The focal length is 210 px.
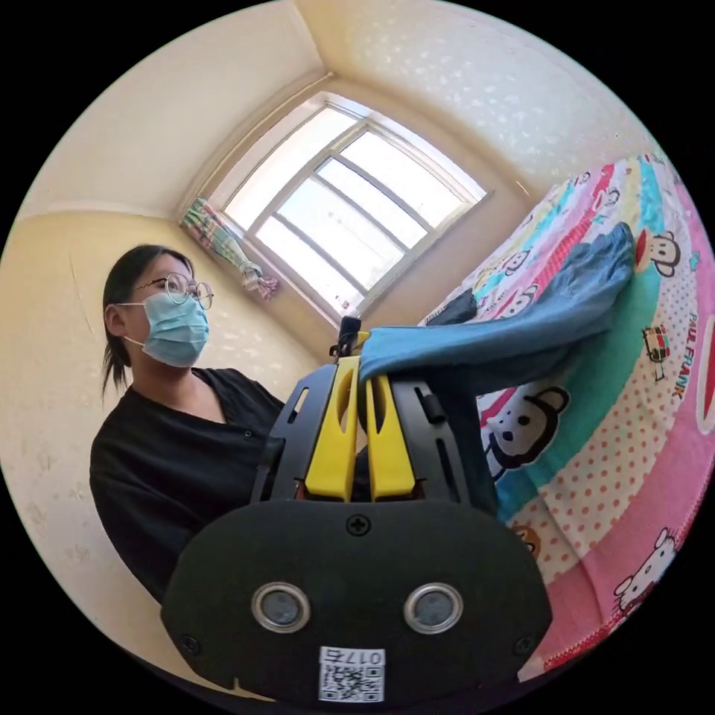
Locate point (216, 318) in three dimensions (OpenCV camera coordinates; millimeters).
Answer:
(-848, -282, 1097)

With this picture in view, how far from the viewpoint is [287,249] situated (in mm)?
1623

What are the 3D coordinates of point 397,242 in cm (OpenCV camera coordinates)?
(33.0, -95.5, 145.9)

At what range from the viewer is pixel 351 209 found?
4.751 ft

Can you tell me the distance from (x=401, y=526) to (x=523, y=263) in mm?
908

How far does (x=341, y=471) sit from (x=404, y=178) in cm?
209.0

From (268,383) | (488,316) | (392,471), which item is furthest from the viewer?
(268,383)

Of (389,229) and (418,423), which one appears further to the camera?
(389,229)

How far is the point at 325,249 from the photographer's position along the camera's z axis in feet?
5.18

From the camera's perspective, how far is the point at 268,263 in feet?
5.00

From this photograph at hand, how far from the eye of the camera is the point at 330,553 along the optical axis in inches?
1.49

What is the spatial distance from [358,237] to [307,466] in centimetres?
179.7

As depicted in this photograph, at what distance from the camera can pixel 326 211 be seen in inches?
58.39

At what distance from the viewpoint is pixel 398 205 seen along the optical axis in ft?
4.57

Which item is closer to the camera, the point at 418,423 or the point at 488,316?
the point at 418,423

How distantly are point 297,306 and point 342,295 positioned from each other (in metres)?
0.38

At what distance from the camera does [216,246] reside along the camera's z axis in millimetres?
1390

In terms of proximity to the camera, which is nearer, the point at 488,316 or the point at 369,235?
the point at 488,316

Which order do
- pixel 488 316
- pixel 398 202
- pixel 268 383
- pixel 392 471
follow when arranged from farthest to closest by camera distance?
pixel 398 202 > pixel 268 383 > pixel 488 316 > pixel 392 471

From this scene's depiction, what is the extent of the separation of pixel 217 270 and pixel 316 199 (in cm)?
104.0

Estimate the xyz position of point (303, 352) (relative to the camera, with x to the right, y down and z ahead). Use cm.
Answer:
(-40.2, -9.4, 159.6)

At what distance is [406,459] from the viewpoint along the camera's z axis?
66 millimetres

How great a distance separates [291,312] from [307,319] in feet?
0.47
